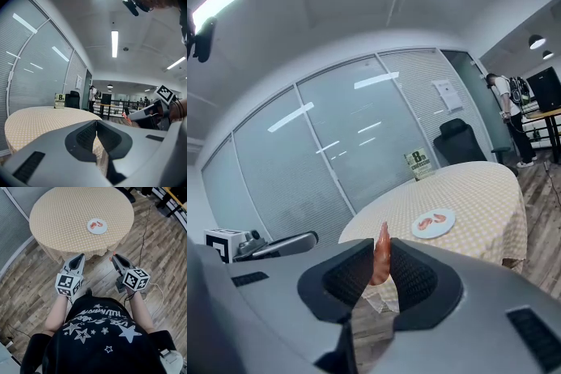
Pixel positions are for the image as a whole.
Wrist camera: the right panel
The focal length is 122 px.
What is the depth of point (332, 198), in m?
1.18
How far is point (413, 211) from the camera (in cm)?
54.1
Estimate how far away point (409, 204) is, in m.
0.64
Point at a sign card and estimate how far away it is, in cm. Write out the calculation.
Pixel: (418, 164)
Endpoints: (410, 168), (428, 159)
Size in pixels = √((428 - 410)² + (168 - 159)²) = 20 px
True size ≈ 16.2 cm
Depth = focal length · true size / size in pixels = 122 · 16.2 / 20 = 98.8 cm
